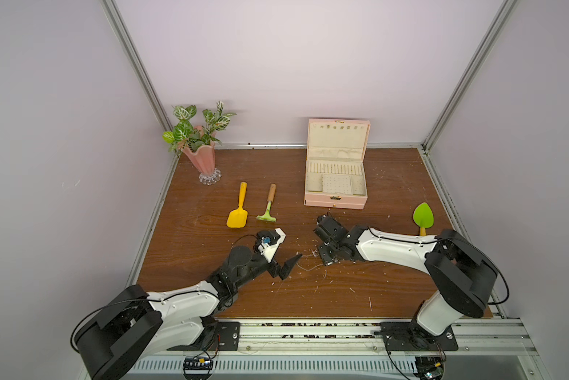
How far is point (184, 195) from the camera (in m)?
1.08
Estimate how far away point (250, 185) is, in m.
1.09
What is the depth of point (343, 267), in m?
0.88
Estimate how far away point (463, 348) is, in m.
0.74
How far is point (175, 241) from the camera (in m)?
0.95
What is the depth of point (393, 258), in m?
0.56
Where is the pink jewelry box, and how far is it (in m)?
(336, 174), 1.049 m
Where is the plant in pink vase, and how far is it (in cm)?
(199, 143), 96.6 cm
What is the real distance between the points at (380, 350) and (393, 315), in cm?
10.3
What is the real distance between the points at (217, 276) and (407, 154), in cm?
97.2
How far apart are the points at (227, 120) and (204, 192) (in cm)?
32.9
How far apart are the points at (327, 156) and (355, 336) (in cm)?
62.6
